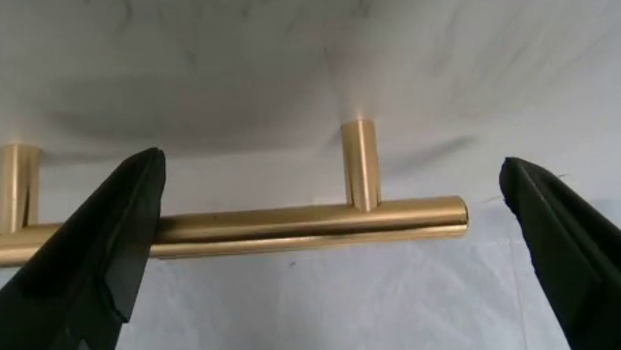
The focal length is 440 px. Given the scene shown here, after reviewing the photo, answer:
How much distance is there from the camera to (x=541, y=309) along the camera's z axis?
54.6cm

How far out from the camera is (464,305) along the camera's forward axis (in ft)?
1.773

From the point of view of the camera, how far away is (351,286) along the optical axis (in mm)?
532

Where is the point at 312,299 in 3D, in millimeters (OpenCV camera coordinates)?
(2, 147, 526)

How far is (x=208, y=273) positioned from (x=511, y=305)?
1.213ft

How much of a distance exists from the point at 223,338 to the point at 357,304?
0.530 ft

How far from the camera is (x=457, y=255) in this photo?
1.798 feet

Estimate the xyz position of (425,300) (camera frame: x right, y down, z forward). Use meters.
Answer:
(0.138, 0.152, 0.537)

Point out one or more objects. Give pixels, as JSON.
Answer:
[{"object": "drawer handle", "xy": [185, 229]}]

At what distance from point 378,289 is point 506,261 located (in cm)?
16.4

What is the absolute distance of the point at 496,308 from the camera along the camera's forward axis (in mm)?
543

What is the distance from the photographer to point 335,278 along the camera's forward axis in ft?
1.746

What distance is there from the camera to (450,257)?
0.547m

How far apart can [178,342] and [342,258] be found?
213 millimetres

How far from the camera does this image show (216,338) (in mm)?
511
